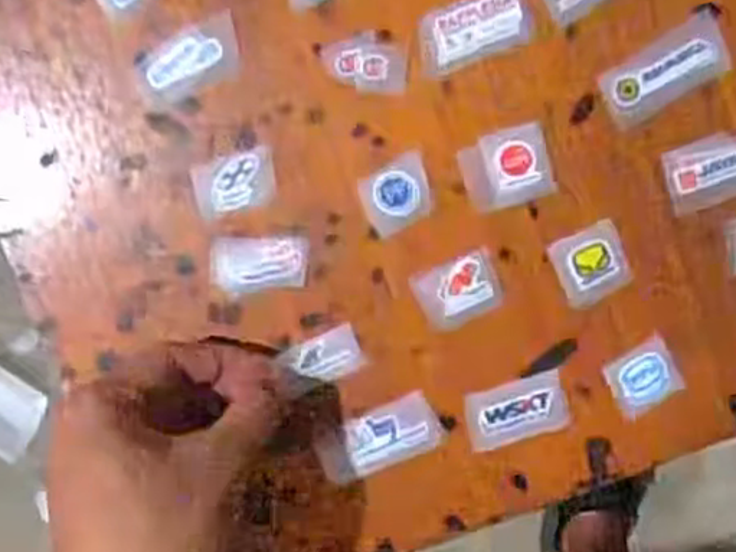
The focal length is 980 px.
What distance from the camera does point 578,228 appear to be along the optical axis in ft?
1.45

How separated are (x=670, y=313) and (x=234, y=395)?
200 mm

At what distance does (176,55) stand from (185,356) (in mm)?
135

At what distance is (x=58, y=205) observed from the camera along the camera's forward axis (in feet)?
1.49

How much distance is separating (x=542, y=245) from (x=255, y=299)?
13.3cm

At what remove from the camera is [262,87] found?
1.464 ft

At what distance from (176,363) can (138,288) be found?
5.5 centimetres

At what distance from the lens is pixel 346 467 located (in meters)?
0.45

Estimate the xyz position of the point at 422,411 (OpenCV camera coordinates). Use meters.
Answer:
(0.025, 0.063, 0.451)

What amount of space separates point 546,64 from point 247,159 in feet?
0.47

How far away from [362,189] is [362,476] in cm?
13.2

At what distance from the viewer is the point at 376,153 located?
0.45m

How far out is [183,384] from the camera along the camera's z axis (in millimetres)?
414

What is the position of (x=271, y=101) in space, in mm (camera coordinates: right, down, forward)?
(-43, -79, 446)

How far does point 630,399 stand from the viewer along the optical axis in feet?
1.45

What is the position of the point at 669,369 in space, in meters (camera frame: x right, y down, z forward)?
(0.139, 0.043, 0.442)

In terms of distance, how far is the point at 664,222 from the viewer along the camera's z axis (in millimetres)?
439

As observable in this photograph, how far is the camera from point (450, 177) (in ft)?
1.45
